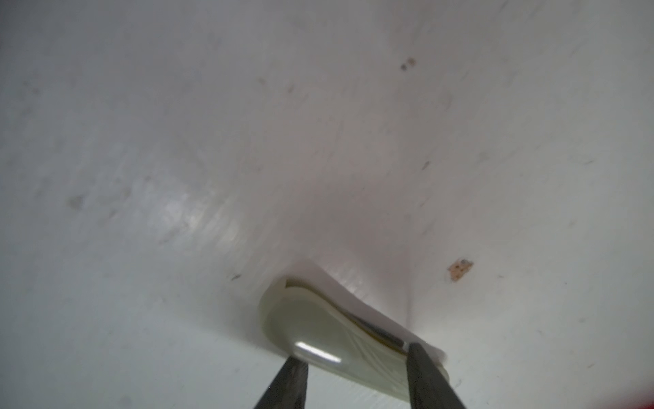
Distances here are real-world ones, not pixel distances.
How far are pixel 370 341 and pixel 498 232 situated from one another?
0.06 meters

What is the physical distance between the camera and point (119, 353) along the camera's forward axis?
0.255 ft

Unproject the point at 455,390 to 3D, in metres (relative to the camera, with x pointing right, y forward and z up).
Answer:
(0.065, 0.129, -0.093)

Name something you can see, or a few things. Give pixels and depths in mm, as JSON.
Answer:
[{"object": "tabletop", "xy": [212, 141], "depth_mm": 59}, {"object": "pale knife", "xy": [318, 325], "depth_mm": 82}]

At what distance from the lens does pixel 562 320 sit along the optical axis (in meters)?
0.12

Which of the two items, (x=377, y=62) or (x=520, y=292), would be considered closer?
(x=377, y=62)

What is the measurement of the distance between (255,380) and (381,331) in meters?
0.06

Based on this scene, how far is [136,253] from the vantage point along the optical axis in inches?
2.61

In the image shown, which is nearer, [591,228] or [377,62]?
[377,62]

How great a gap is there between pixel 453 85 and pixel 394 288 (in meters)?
0.07

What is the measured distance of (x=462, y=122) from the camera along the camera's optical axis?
0.07 m

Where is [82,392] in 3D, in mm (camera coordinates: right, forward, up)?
(-91, 81, -59)

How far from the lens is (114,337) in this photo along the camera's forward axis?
7.5 cm

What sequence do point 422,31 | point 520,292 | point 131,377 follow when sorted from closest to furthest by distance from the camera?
1. point 422,31
2. point 131,377
3. point 520,292

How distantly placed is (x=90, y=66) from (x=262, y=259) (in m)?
0.06

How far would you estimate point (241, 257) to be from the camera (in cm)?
7.4

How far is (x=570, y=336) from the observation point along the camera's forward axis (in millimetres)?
129

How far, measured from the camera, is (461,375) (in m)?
0.12
